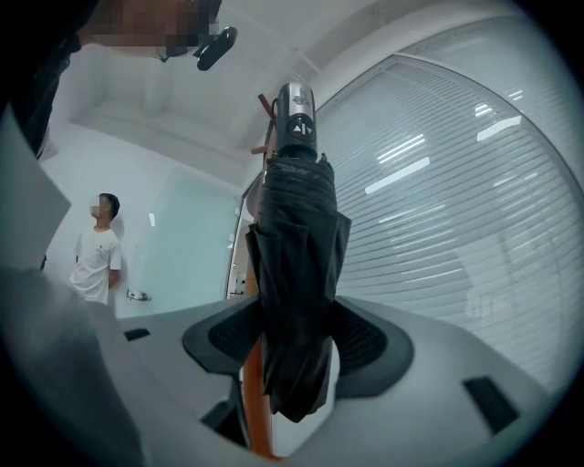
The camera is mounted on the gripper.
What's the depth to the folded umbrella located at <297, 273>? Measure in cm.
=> 8.4
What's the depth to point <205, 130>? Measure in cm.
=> 167.3
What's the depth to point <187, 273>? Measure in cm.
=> 105.3
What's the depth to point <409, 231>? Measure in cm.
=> 27.8
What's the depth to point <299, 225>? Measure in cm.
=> 8.1
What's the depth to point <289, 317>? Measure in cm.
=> 8.5
